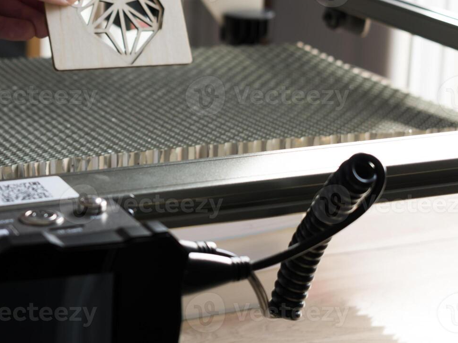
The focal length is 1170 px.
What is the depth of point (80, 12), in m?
0.707
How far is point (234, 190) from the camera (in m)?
0.584
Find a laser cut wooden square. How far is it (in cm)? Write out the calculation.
Pixel: (120, 26)
Endpoints: (49, 34), (183, 19)
Size in the image = √((183 - 49)² + (34 - 19)²) = 135 px
Real size ≈ 8.2 cm
Depth = focal length · real size / size in the image = 1170 · 8.2 / 135 = 71.1 cm
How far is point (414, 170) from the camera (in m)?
0.608
